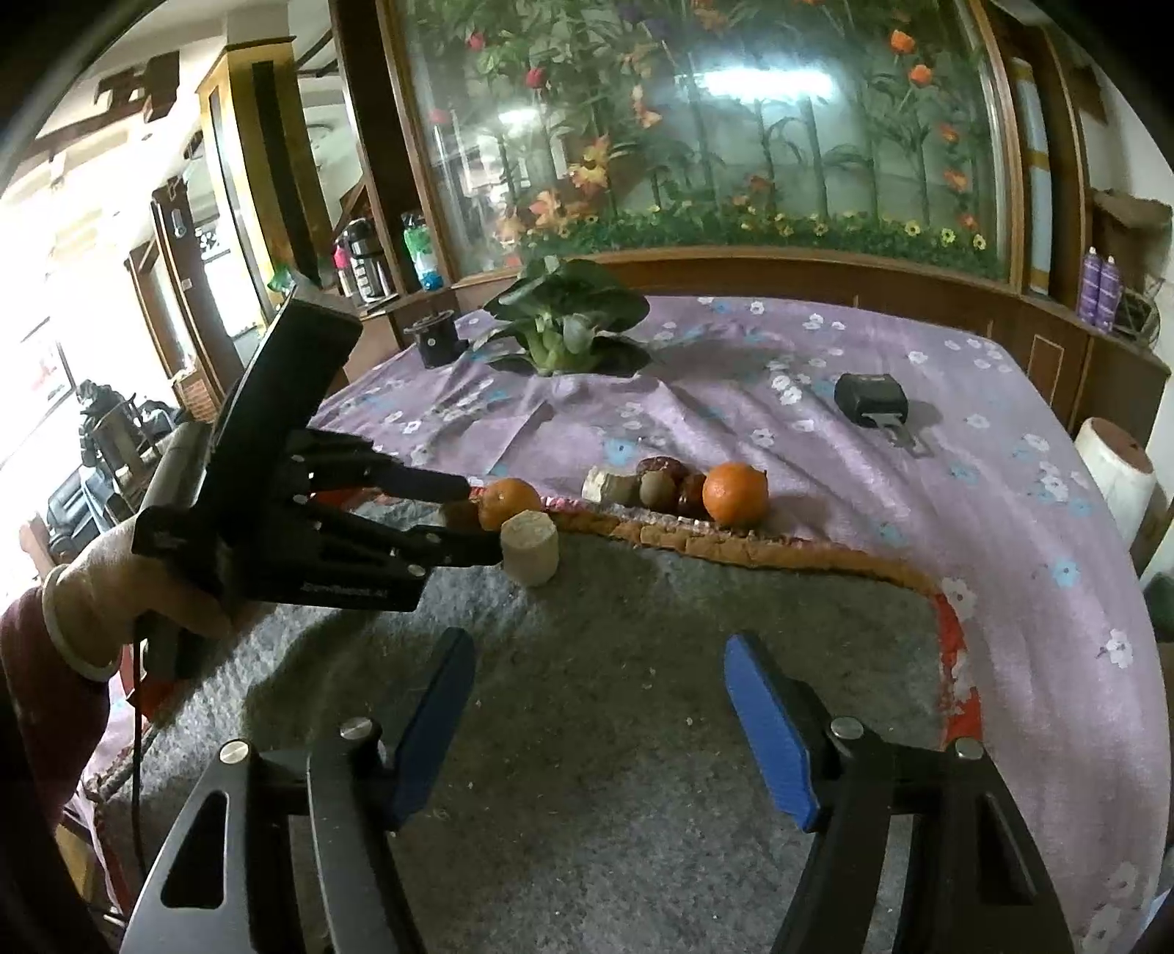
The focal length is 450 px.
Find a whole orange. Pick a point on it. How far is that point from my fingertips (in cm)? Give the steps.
Where the fingertips would meet: at (595, 646), depth ≈ 12.9 cm
Whole orange: at (735, 494), depth ≈ 21.4 cm
Forward = object depth - fingertip depth = 21.4 - 12.9 = 8.5 cm
Right of the fingertips ≈ 6.9 cm
Down from the fingertips ≈ -5.0 cm
Straight-line distance = √(forward² + right² + down²) = √(8.5² + 6.9² + (-5.0)²) = 12.0 cm
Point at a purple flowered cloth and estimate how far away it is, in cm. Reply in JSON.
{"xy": [478, 422], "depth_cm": 38.3}
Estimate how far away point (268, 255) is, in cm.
143.3
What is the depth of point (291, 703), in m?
0.18
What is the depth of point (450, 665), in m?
0.10
